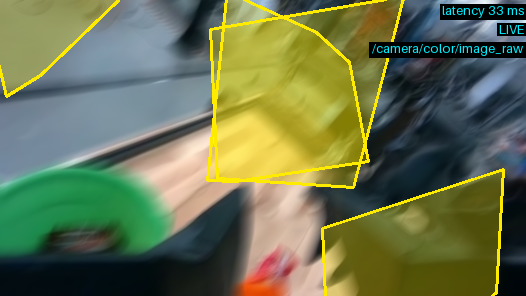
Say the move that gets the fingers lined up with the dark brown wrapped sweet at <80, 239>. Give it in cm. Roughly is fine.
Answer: Left 25 cm / down 17 cm
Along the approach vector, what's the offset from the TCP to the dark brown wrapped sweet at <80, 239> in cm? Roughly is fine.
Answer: 18 cm
